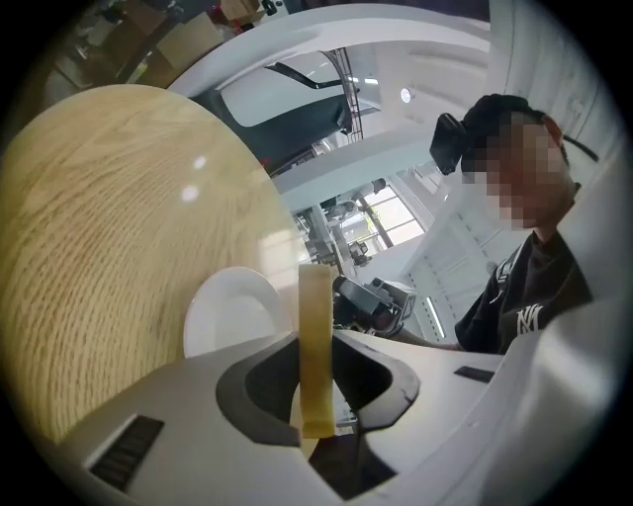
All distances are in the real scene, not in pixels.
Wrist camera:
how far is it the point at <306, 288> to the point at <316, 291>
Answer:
0.7 cm.
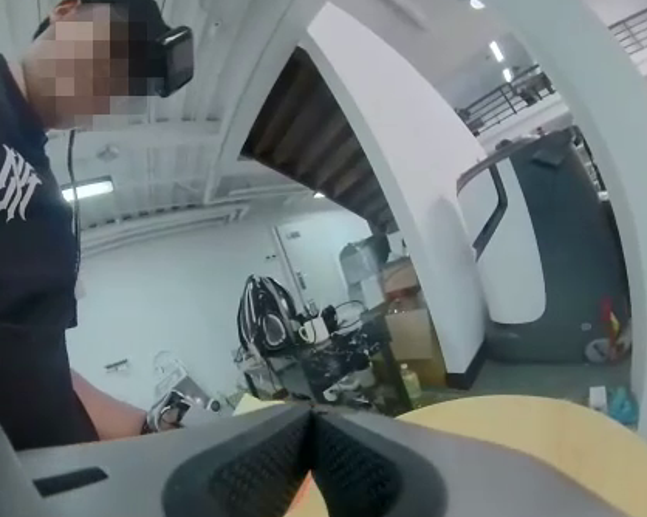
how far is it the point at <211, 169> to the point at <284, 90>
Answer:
103.9 cm.
